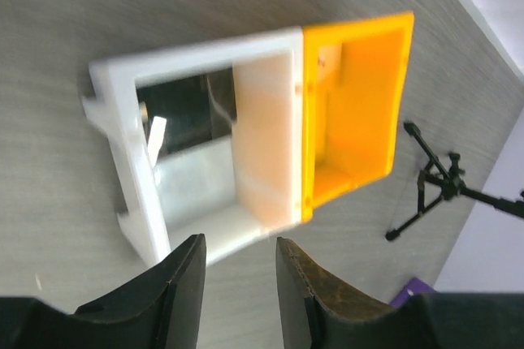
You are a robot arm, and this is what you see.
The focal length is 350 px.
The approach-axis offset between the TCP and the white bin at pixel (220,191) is 0.128 m.
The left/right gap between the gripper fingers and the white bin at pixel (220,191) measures 0.019 m to the left.
